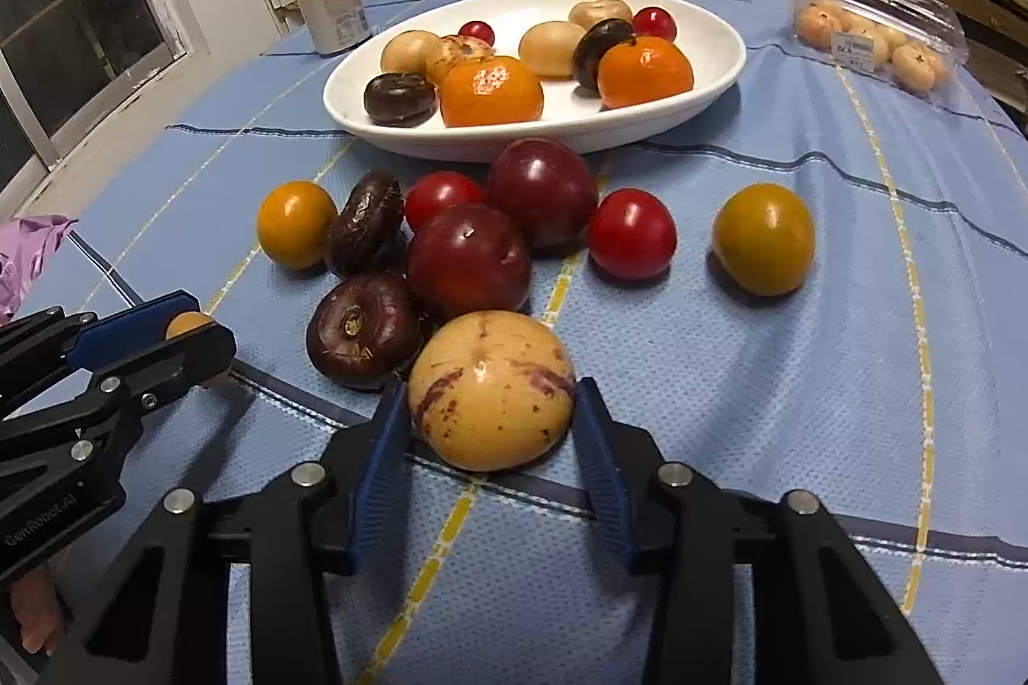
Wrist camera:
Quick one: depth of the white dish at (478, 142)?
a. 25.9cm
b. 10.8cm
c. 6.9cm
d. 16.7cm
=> d. 16.7cm
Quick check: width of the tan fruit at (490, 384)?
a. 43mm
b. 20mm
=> a. 43mm
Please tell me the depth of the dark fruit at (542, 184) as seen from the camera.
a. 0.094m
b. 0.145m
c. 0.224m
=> b. 0.145m
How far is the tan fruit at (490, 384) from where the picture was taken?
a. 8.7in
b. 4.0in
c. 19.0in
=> b. 4.0in
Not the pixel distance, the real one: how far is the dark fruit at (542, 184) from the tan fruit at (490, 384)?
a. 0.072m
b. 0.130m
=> a. 0.072m
